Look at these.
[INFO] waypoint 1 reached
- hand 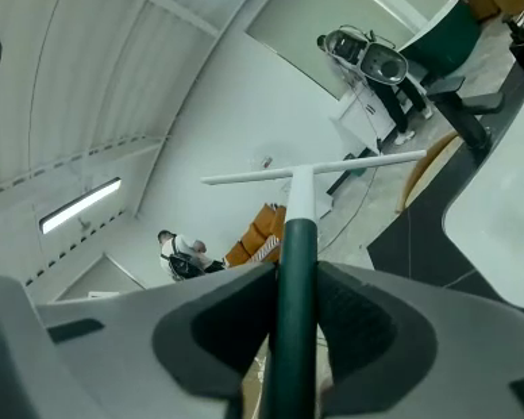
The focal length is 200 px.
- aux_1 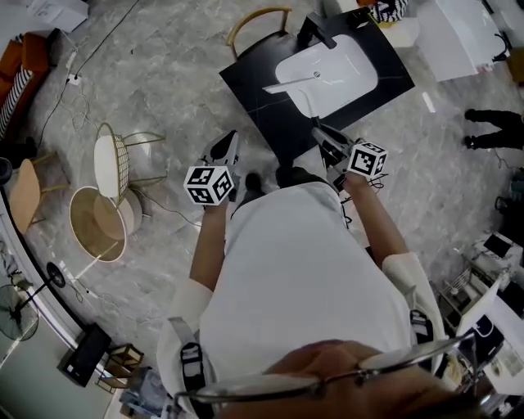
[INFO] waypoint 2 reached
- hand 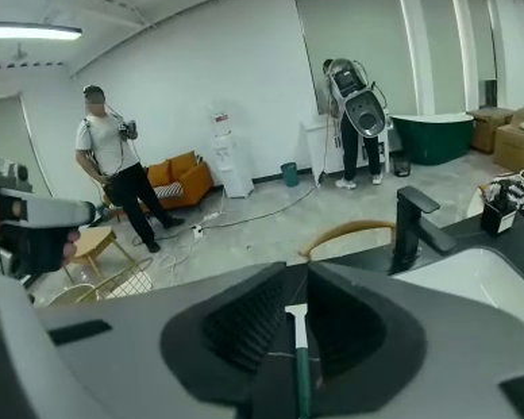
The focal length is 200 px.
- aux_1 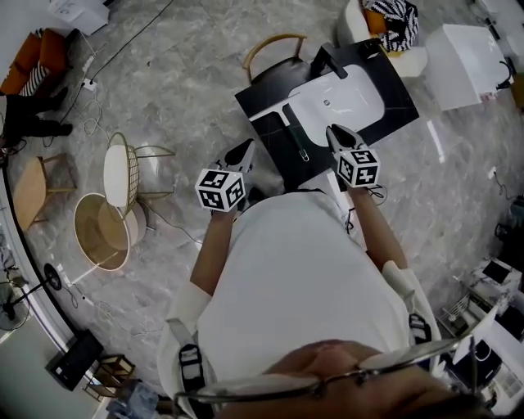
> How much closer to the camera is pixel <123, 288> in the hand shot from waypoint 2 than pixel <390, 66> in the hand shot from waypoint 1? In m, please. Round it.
0.2
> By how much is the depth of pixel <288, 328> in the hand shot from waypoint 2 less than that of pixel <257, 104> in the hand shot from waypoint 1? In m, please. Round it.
2.1
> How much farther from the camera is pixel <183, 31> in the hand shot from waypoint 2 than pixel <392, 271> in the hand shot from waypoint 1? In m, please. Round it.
1.6
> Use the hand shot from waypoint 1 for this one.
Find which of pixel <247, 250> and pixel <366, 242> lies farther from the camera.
pixel <247, 250>
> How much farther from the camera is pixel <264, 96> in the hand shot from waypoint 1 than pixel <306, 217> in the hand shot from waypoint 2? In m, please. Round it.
0.5
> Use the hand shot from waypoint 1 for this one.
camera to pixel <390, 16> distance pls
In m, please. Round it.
1.5
